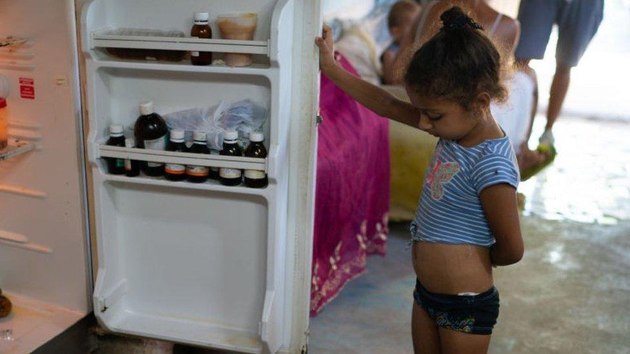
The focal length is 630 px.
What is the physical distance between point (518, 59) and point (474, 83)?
243 centimetres

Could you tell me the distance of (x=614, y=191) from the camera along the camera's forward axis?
13.3 ft

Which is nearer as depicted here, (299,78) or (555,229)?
(299,78)

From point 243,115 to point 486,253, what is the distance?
716 millimetres

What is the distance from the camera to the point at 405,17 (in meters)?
4.23

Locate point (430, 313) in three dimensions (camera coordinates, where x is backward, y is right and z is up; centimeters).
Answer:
(-148, 27, -32)

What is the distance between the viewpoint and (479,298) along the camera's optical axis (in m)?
1.41

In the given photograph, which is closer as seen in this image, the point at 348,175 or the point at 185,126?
the point at 185,126

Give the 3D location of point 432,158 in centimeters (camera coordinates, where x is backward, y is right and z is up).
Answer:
(-144, 27, 4)

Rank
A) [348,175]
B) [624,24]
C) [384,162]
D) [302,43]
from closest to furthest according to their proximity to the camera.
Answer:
[302,43] < [348,175] < [384,162] < [624,24]

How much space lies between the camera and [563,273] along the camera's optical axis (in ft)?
9.38

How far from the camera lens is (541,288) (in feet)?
8.85

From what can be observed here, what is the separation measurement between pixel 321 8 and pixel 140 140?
1.97 feet

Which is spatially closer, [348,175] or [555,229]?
[348,175]

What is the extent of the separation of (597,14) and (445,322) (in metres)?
3.27

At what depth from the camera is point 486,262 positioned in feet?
4.62

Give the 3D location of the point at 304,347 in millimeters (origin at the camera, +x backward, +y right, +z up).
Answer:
(-1925, -31, -525)

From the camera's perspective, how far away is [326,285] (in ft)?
7.95

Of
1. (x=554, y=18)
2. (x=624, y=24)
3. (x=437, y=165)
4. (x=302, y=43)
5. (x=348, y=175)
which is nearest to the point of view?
(x=437, y=165)

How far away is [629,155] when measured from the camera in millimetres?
4809

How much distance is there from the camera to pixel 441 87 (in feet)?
4.16

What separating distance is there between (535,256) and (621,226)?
784mm

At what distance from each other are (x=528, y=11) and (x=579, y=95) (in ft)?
9.00
